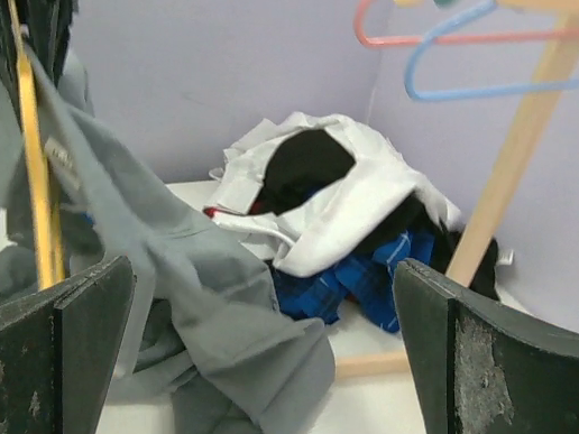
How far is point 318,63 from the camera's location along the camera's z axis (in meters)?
0.834

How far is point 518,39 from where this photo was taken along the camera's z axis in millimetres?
610

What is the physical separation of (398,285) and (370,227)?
44.7 centimetres

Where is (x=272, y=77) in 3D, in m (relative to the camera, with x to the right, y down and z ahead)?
(-0.032, -0.257, 0.812)

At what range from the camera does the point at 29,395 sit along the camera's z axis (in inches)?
3.43

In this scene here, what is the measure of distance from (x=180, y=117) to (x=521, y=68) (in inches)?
21.59

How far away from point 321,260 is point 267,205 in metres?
0.154

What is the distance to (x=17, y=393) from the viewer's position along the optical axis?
8.3 cm

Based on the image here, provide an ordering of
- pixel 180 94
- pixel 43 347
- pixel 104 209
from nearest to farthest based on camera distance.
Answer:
pixel 43 347, pixel 104 209, pixel 180 94

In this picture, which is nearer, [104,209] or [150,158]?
[104,209]

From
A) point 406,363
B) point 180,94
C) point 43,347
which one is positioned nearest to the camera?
point 43,347

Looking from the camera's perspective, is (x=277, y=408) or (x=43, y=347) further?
(x=277, y=408)

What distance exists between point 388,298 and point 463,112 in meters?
0.350

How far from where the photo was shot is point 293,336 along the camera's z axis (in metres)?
0.420

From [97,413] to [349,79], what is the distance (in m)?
0.850

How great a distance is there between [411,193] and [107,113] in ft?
1.668

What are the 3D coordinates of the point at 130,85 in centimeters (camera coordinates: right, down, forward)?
(-26.3, -21.7, 71.9)

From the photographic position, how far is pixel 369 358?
19.92 inches

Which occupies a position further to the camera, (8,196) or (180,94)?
(180,94)

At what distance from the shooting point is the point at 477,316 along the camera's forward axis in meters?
0.092

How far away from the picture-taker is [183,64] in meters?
0.734

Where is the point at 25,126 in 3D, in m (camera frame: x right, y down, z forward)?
(-0.142, -0.049, 0.231)

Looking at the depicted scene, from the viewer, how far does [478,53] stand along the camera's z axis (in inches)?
26.96
